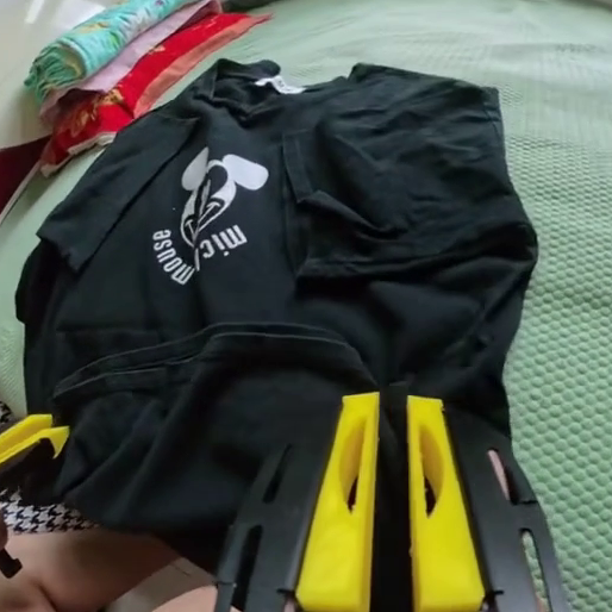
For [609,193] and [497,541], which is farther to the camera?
[609,193]

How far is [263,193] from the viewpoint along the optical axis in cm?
28.6

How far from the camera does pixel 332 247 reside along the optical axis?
23.9 cm

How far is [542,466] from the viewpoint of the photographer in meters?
0.12

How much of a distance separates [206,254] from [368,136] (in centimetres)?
17.4

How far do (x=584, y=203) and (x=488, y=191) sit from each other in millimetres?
76

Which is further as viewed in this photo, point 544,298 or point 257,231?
point 257,231

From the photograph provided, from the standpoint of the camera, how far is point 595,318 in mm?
150

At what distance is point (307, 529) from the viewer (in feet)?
0.21

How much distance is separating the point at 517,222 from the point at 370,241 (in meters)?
0.10

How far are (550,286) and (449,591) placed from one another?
0.19 m

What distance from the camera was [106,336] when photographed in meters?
0.29

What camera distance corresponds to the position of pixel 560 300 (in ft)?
0.54

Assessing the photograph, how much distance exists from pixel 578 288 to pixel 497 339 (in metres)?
0.07

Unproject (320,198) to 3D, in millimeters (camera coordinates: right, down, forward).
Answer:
(9, -84, 266)

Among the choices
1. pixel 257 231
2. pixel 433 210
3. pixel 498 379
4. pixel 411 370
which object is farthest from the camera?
pixel 257 231

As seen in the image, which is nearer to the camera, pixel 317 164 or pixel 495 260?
pixel 495 260

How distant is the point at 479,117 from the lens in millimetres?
267

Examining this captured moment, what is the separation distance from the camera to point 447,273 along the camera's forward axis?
194 mm

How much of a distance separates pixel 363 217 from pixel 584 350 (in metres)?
0.17

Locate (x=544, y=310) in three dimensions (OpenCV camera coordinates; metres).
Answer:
(0.139, -0.006, 0.167)

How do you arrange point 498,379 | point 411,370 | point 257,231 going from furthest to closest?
1. point 257,231
2. point 411,370
3. point 498,379

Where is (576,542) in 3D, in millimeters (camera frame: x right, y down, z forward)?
(127, 107, 93)
